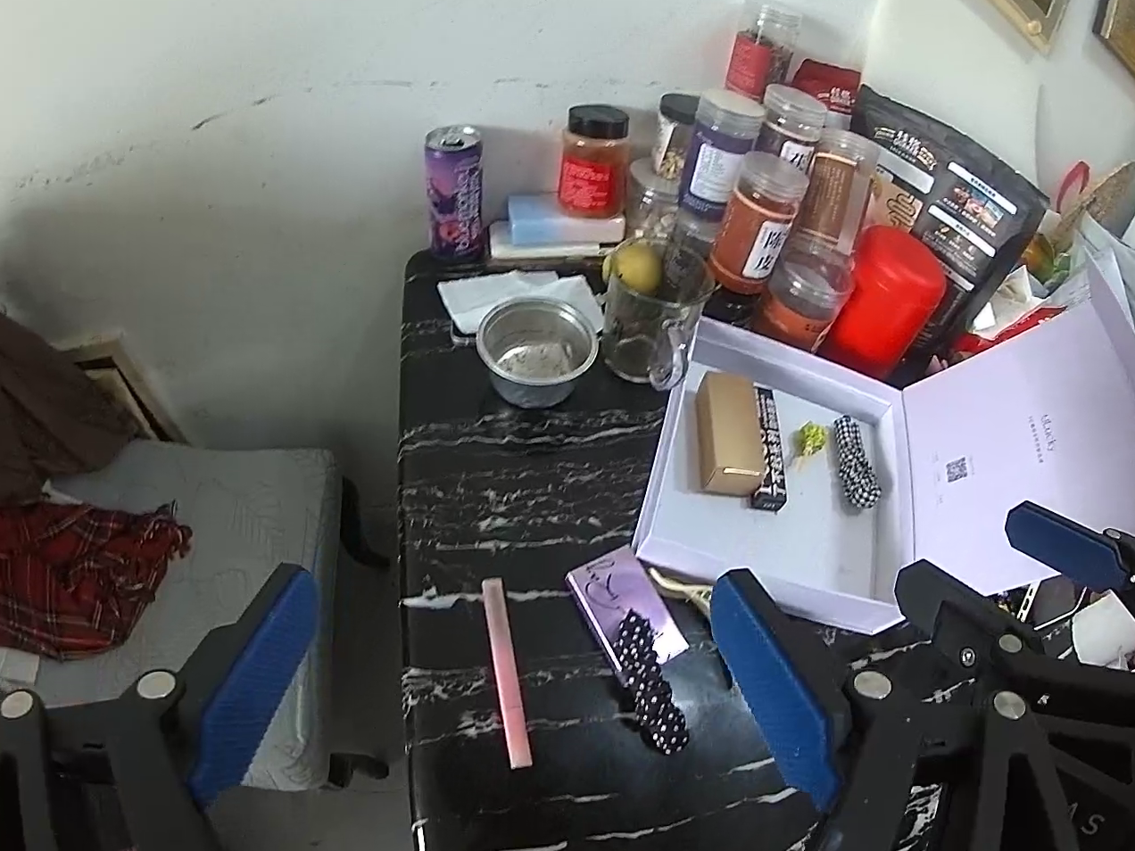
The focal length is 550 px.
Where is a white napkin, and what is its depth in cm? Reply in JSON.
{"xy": [468, 300], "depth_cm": 53.0}
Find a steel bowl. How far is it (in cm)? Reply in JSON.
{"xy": [534, 344], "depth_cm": 50.1}
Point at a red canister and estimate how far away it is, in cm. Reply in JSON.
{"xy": [900, 284], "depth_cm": 39.6}
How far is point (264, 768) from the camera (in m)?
0.512
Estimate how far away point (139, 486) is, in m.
0.679
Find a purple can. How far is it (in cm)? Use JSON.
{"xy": [454, 147], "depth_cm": 46.8}
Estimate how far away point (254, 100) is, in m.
0.432
